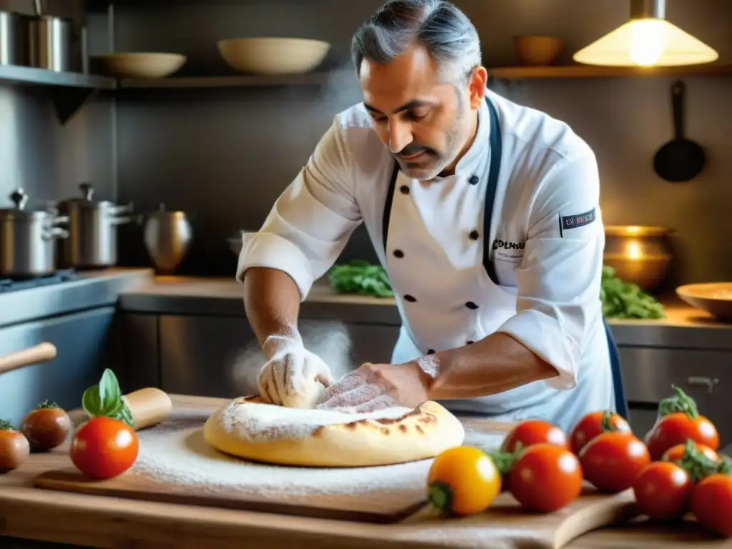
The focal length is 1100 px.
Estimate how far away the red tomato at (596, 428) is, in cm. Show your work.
Edges: (570, 444), (627, 421)
Physical size: about 9.0 cm
Size in pixels = sqrt((627 - 570)^2 + (444 - 421)^2) = 61 px
Distance from the camera = focal length * physical size / size in pixels = 1100 * 9.0 / 61 = 162.3 cm
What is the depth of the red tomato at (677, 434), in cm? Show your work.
Edges: (645, 440), (716, 429)
Physical size: about 10.3 cm
Size in pixels = sqrt((716 - 645)^2 + (440 - 429)^2) = 72 px
Distance from the camera = focal length * physical size / size in pixels = 1100 * 10.3 / 72 = 157.4 cm
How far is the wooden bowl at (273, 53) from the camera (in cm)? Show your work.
Edges: (217, 48), (329, 48)
Physical size: about 37.1 cm
Size in pixels = 329 - 217 = 112 px
Distance from the camera = focal length * physical size / size in pixels = 1100 * 37.1 / 112 = 364.4 cm
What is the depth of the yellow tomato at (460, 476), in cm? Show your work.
Edges: (426, 481), (502, 481)
Physical size: about 9.4 cm
Size in pixels = 502 - 426 = 76 px
Distance from the camera = focal length * physical size / size in pixels = 1100 * 9.4 / 76 = 136.1 cm
